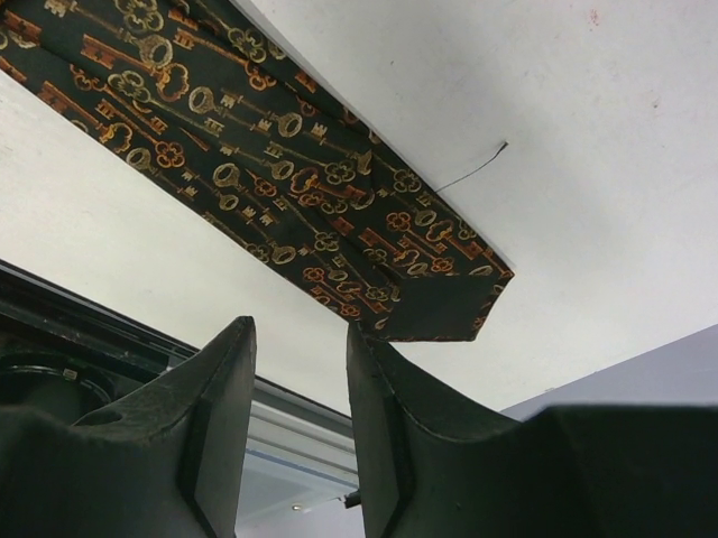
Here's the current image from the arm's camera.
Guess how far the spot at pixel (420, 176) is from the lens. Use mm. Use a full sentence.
The z-distance from the camera to the spot at pixel (420, 176) is 191 mm.
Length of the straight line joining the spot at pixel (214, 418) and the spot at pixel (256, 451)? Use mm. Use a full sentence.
The real-world distance between the spot at pixel (214, 418) and the spot at pixel (256, 451) is approximately 315 mm.
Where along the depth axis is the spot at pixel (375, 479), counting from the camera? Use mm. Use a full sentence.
The depth of the spot at pixel (375, 479) is 87 mm.
